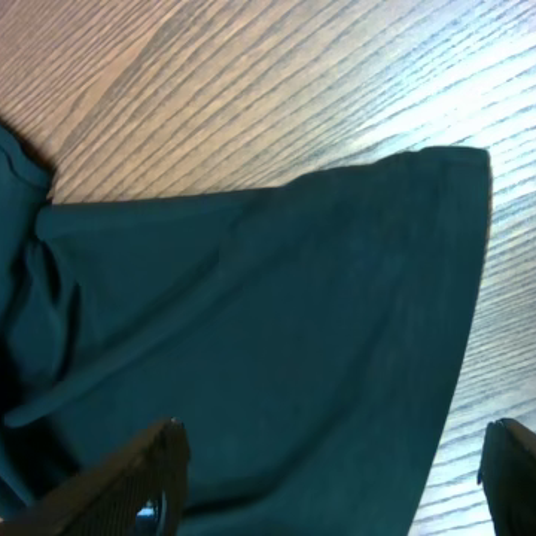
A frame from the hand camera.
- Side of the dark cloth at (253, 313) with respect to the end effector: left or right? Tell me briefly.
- Pretty sure it's left.
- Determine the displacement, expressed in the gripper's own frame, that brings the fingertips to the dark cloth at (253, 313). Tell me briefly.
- It's 2.1 inches left, 3.4 inches down and 7.8 inches forward.
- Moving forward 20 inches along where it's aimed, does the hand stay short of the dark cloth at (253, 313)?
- no
